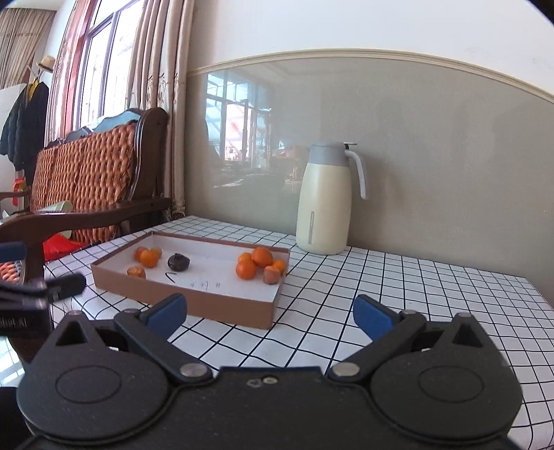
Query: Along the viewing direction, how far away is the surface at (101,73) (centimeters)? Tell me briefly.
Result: In this image, the depth of the surface at (101,73) is roughly 123.0 cm.
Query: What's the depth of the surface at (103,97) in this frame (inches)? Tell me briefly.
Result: Relative to the camera, the surface at (103,97) sits at a depth of 50.5 in.
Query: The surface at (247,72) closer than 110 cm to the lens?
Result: yep
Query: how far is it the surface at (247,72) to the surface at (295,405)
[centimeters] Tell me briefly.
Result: The straight-line distance between the surface at (247,72) and the surface at (295,405) is 90.8 cm.
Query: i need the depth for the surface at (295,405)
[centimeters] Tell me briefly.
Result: The surface at (295,405) lies at roughly 4.6 cm from the camera.
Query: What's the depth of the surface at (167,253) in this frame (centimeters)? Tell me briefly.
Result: The z-distance from the camera to the surface at (167,253) is 57.0 cm.
